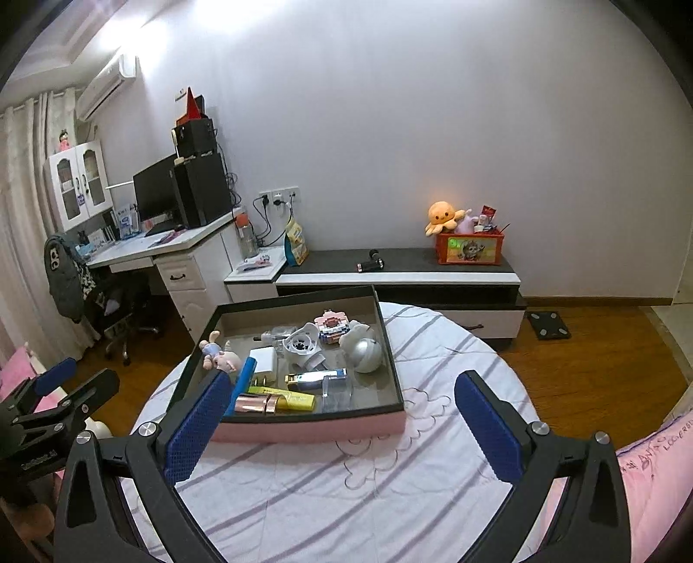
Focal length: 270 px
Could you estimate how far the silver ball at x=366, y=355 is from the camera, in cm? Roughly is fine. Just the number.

33

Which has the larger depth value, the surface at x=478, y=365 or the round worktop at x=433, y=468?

surface at x=478, y=365

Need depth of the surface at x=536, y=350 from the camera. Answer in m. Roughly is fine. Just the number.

1.13

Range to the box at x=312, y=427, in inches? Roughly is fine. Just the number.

10

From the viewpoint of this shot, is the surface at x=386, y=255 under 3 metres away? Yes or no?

yes

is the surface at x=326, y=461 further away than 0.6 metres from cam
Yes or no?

no

